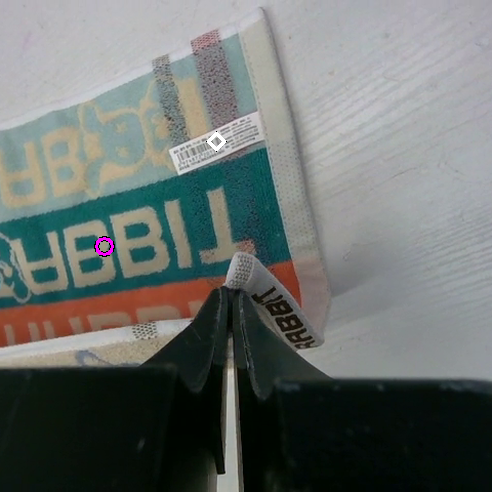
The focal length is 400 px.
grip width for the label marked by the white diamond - 1.6 cm
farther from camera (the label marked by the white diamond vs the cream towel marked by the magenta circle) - the cream towel
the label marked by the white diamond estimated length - 5.5 cm
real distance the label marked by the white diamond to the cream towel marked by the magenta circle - 10.1 cm
